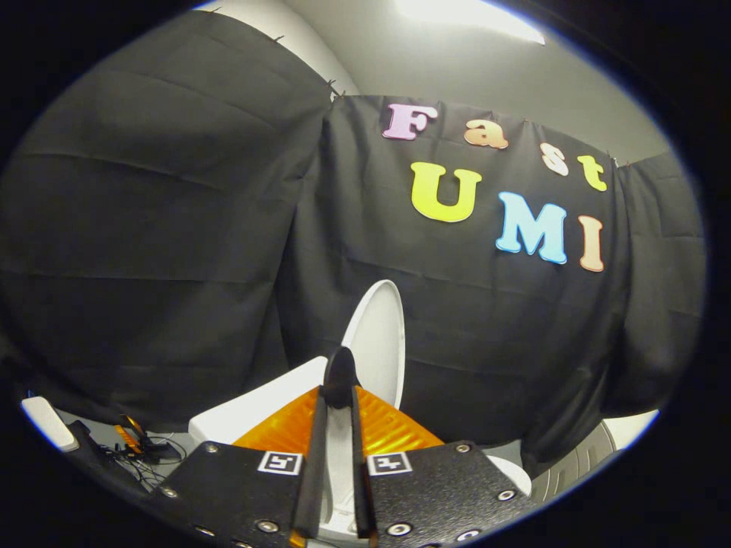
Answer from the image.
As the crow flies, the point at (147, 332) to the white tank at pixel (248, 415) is 58.2 centimeters.
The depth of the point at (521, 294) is 89.4 centimeters.
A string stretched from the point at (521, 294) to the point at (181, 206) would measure 130.2 centimeters.
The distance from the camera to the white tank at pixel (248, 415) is 22.7 centimeters.
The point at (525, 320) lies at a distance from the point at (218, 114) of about 153.6 centimeters.
